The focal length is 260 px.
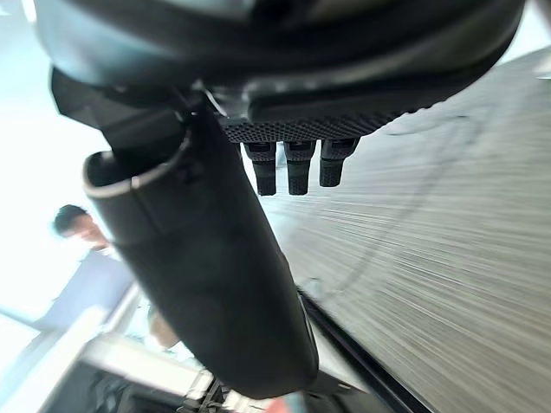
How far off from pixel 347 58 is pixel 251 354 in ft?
0.227

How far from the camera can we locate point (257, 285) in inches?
2.48

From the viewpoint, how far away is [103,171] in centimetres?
5.2

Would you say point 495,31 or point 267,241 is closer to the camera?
point 495,31

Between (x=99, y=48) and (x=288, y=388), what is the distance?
0.298 feet

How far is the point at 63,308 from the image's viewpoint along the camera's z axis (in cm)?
105.8

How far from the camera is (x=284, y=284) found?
69 millimetres

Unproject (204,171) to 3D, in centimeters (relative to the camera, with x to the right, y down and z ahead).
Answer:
(-1.5, -0.7, 5.5)

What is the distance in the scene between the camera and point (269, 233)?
0.069 m

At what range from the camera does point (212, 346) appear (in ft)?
0.203

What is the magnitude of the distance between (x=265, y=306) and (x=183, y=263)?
23mm

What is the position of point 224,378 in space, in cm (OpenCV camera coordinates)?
(-1.3, 4.3, 6.6)

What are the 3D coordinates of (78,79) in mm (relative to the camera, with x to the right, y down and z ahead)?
(-35, -23, 48)

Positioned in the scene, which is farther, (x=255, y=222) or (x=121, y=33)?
(x=255, y=222)

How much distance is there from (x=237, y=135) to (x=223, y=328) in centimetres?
5.5

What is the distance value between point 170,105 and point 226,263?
0.034 meters

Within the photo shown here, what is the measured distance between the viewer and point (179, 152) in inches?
2.06

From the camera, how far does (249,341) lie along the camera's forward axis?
6.5cm

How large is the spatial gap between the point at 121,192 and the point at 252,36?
1.42 inches

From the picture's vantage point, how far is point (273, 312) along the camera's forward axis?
0.217ft

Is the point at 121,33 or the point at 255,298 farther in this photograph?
the point at 255,298
